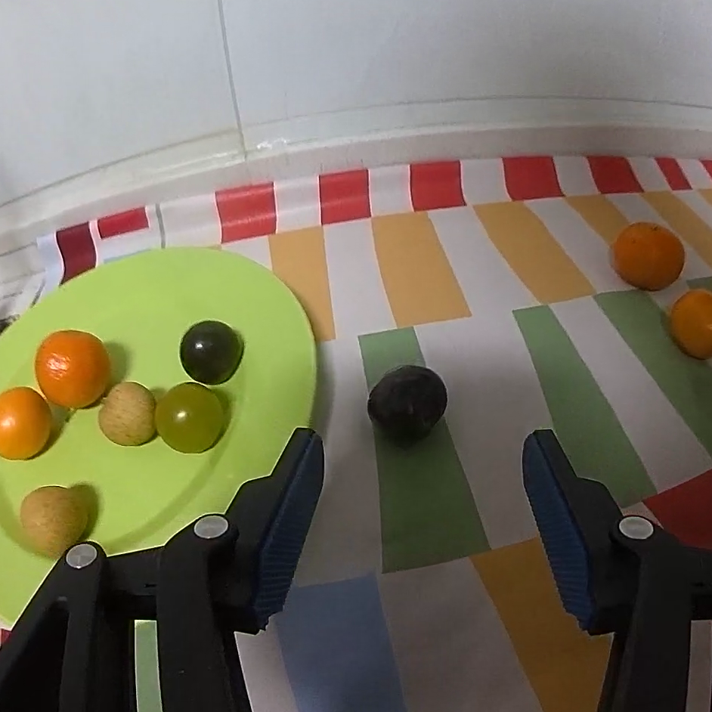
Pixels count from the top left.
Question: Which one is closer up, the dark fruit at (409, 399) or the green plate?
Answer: dark fruit

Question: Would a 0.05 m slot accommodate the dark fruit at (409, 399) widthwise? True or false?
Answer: True

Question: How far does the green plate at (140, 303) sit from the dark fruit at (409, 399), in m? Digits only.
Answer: 0.172

